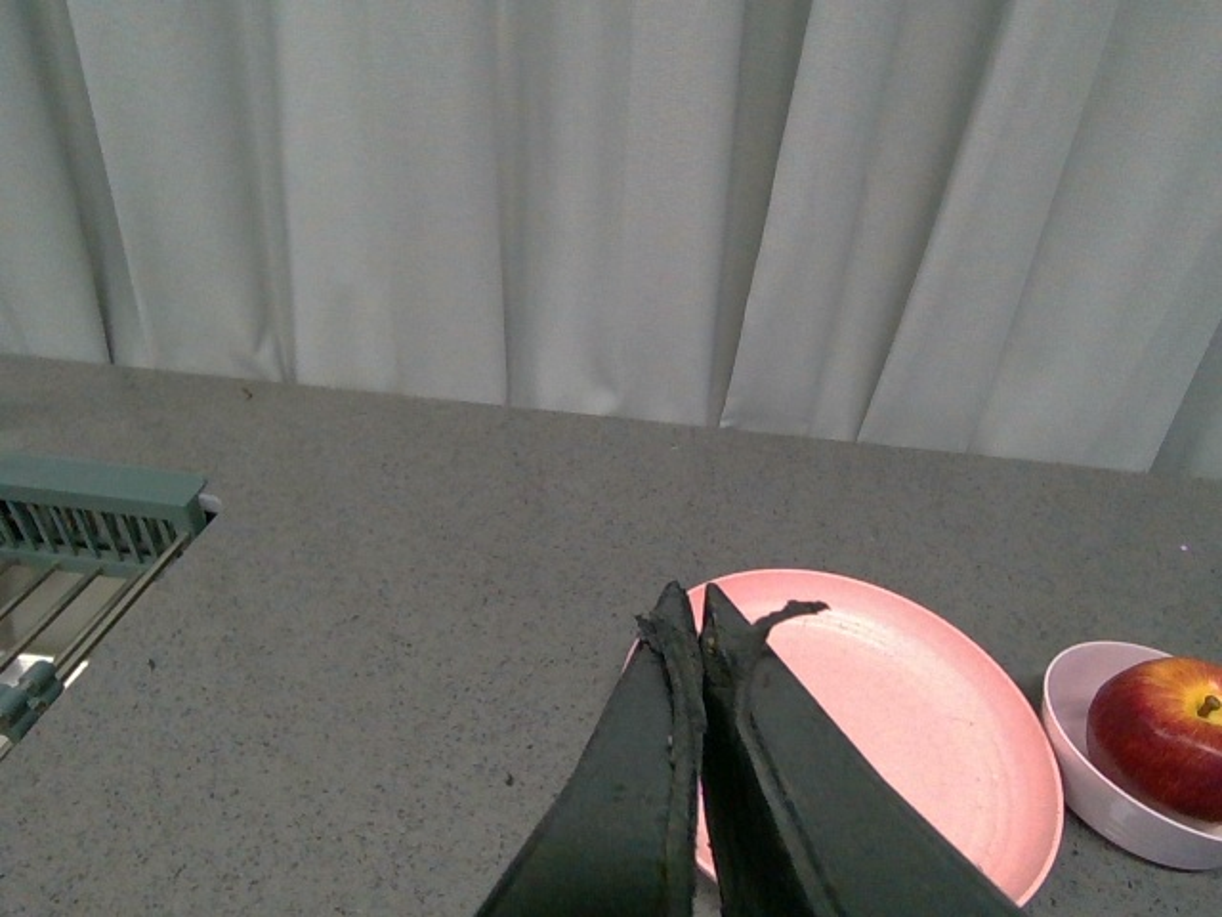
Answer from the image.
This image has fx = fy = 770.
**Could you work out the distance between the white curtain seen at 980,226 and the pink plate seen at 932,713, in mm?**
roughly 368 mm

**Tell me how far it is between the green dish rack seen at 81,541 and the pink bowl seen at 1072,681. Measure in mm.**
roughly 730 mm

